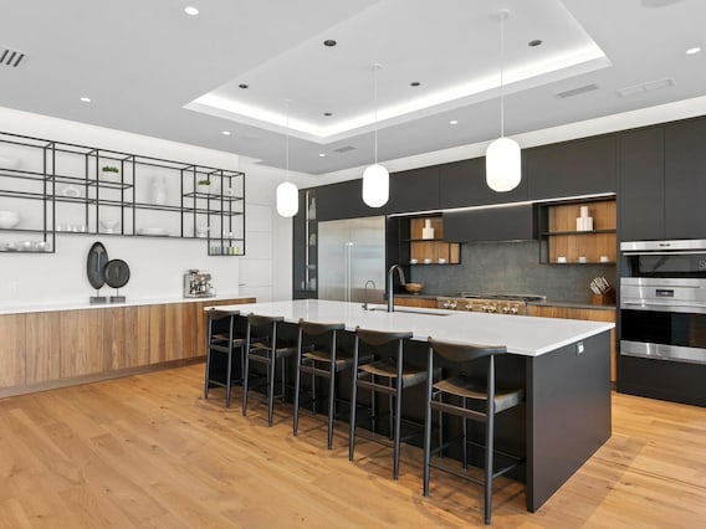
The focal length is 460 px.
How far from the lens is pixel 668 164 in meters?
4.23

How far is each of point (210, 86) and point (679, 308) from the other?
459cm

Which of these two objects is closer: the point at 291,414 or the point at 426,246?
the point at 291,414

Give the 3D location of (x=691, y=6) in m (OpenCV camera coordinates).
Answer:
(2.00, -1.53, 2.77)

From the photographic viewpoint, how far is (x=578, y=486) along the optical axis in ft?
8.59

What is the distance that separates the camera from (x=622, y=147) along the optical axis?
14.8ft

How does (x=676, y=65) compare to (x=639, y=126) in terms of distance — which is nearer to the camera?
(x=676, y=65)

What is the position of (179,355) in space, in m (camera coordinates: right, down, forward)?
(-2.07, 1.09, 5.53)

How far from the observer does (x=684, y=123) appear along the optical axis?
4.15 metres

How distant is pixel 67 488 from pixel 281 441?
129 centimetres

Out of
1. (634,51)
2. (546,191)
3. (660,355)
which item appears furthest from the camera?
(546,191)

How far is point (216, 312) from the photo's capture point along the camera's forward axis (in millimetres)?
4116

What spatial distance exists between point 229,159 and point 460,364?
5102 mm

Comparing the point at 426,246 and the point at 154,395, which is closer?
the point at 154,395

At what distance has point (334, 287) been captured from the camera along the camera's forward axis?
7.19 m

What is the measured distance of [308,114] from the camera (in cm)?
541

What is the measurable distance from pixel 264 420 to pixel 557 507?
7.17ft

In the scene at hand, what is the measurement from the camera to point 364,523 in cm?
222

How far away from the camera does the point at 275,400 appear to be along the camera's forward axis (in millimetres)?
4184

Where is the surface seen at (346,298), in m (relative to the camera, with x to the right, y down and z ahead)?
(-0.10, 0.52, 7.01)

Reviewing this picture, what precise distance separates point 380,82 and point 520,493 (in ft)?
11.7

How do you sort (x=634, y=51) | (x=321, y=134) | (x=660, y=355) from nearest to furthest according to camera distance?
(x=634, y=51), (x=660, y=355), (x=321, y=134)

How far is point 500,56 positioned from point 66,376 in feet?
16.6
